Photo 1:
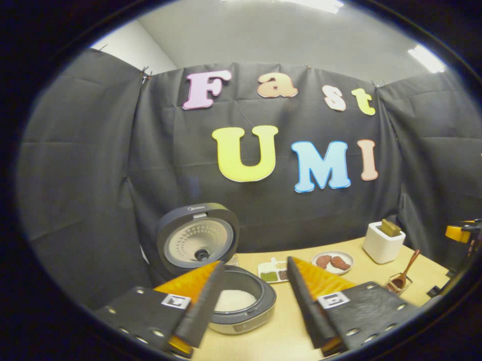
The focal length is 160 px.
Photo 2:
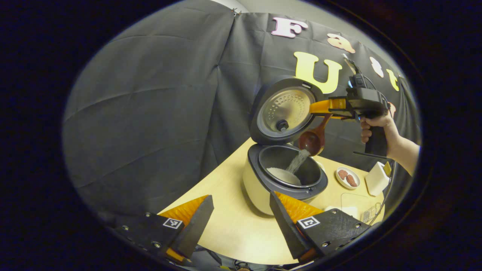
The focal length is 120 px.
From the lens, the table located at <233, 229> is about 10 inches away.
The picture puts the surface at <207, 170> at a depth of 43 inches.
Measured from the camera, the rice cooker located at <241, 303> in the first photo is 15 inches away.
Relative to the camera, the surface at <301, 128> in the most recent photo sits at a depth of 17 inches.
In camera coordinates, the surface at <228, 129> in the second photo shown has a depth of 38 inches.
